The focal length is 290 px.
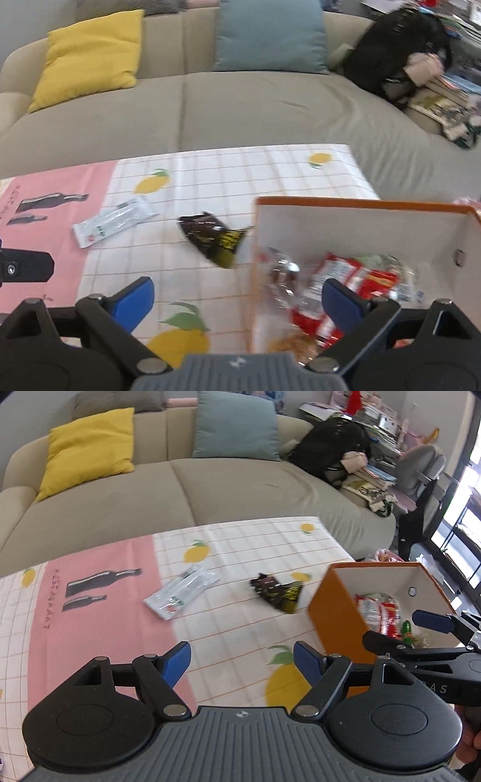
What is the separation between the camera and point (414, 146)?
2.373 feet

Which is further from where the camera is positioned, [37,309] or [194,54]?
[194,54]

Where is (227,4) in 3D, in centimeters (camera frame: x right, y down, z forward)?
(-5.0, -76.9, 99.4)

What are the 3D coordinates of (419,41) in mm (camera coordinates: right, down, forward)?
(624, -551, 781)

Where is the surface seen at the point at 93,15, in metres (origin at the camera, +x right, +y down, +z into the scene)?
(-0.656, -0.824, 1.014)

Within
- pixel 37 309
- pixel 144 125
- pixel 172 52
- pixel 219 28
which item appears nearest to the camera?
pixel 37 309

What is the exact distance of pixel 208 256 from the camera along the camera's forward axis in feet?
1.26

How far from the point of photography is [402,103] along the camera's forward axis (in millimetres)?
886

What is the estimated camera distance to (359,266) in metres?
0.31

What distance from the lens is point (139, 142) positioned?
0.66 m

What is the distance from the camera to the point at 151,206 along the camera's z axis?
0.47m

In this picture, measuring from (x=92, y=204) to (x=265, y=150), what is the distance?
362mm

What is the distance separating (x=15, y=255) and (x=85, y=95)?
0.97 metres

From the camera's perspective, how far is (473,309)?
0.27 m

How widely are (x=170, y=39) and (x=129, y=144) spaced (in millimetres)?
694

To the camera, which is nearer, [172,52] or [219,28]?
[219,28]

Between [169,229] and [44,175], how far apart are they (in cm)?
38.0

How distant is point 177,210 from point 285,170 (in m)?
0.22

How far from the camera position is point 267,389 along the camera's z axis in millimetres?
46

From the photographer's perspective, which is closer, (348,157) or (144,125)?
(348,157)

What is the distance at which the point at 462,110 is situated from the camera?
73.7 cm

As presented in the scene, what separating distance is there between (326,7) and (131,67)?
0.95m

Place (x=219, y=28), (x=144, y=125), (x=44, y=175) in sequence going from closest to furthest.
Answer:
(x=44, y=175) → (x=144, y=125) → (x=219, y=28)
